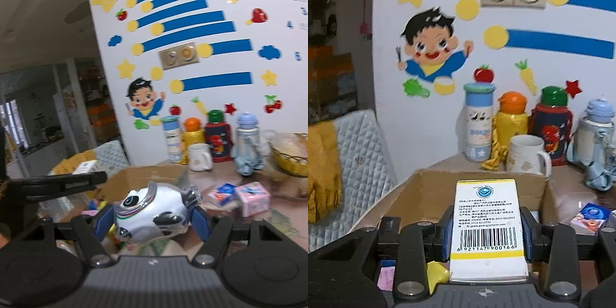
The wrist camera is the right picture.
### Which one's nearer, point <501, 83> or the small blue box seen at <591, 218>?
The small blue box seen at <591, 218> is closer to the camera.

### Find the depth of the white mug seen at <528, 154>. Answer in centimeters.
56.3 centimeters, roughly.

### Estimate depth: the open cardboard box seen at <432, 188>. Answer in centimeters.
The depth is 43.7 centimeters.

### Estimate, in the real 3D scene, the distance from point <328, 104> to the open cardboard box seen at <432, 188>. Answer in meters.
Around 2.800 meters.

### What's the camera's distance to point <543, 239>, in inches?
Roughly 3.8 inches.

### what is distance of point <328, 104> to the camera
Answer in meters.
I'd estimate 2.710 meters.

